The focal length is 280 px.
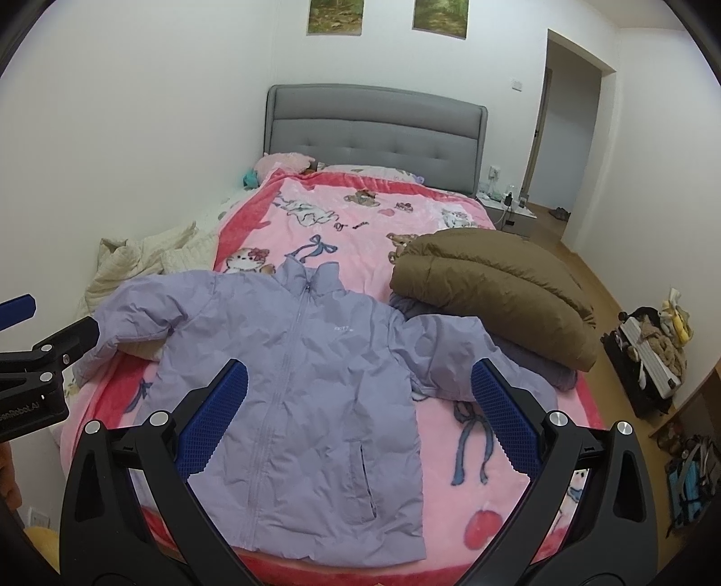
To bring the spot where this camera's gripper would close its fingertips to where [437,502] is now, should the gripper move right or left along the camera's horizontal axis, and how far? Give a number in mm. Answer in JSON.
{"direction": "right", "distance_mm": 127}

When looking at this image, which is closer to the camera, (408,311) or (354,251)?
(408,311)

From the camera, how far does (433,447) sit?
1.390 feet

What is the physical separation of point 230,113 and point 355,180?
812mm

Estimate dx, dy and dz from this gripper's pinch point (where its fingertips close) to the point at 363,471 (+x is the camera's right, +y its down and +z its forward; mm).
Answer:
(5, 241, 224)

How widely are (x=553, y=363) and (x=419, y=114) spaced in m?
1.714

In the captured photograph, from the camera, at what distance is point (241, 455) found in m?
0.354

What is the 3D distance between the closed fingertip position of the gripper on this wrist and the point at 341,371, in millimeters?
404

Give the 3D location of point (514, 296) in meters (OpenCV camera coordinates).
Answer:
(0.330, 0.019, 0.526)

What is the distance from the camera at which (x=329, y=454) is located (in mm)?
377

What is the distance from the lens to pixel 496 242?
0.635 metres

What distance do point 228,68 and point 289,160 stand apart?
72.1 cm

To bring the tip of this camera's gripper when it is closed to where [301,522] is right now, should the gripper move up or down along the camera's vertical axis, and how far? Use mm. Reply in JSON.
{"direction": "down", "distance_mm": 296}

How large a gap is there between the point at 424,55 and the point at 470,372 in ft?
6.655

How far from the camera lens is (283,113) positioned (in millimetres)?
1635

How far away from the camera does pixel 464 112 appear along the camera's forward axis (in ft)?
5.058

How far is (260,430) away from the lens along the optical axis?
15.40 inches

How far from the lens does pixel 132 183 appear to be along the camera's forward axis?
64.5 cm

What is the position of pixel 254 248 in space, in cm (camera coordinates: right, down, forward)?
(-34.9, -13.1, 88.4)

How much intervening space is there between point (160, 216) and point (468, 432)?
1.188 metres

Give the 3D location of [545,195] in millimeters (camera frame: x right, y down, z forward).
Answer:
(2628, -1285, 3121)

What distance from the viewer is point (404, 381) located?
49.3cm

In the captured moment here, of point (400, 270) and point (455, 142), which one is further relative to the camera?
point (455, 142)

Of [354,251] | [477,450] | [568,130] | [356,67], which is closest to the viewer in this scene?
[477,450]

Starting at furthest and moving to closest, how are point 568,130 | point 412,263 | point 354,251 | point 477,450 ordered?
point 568,130 > point 354,251 > point 412,263 > point 477,450

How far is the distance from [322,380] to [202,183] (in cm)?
112.9
